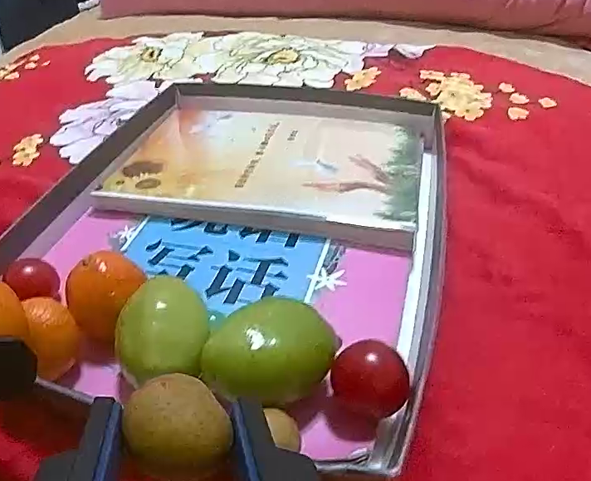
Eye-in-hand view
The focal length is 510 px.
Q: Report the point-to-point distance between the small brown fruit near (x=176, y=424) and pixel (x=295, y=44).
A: 50.9 cm.
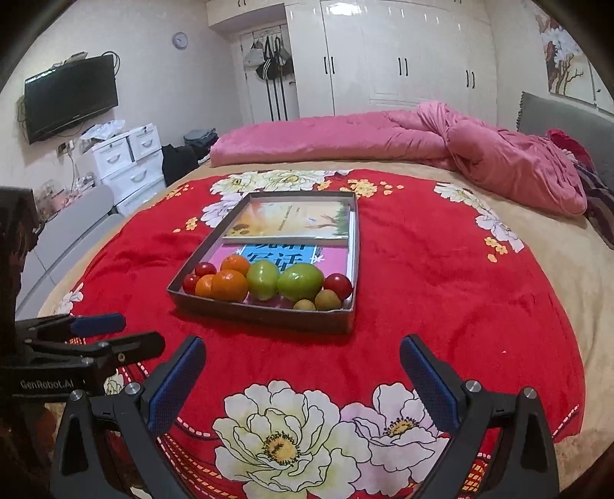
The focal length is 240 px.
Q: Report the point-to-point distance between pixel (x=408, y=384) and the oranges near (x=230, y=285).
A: 19.7 cm.
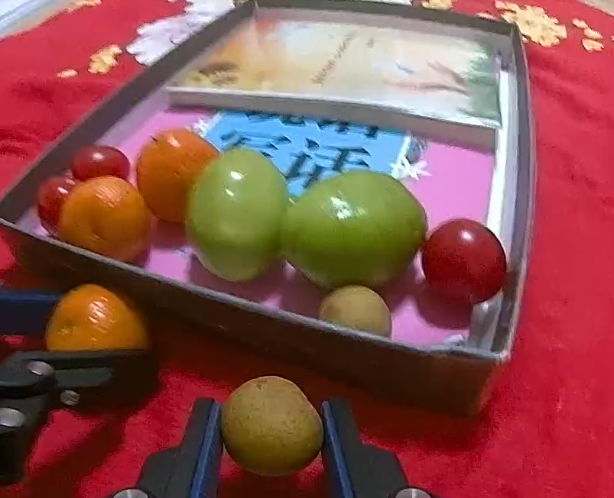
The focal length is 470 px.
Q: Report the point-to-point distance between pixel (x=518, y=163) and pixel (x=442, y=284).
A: 9.0 cm.
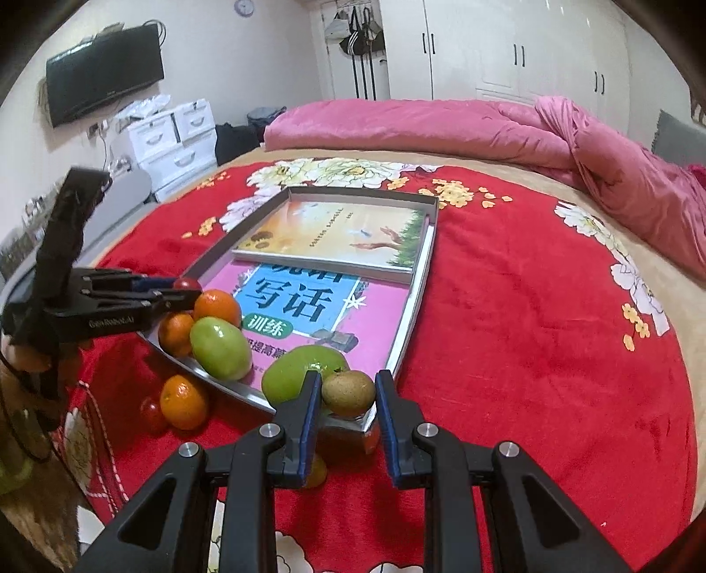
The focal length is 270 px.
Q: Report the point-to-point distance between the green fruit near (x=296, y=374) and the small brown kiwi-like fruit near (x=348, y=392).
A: 4.4 cm.
